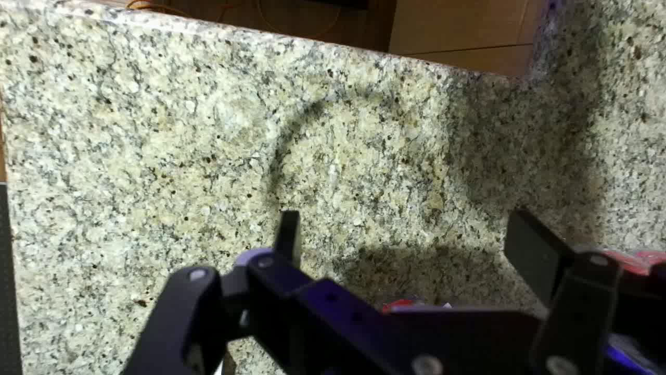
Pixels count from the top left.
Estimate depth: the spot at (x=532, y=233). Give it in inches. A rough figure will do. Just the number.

6

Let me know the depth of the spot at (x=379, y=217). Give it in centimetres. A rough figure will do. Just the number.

47

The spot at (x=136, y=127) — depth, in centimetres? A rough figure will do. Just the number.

38

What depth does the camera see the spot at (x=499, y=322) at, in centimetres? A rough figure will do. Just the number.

9

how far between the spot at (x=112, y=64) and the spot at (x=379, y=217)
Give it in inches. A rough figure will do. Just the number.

13

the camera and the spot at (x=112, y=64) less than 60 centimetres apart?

yes

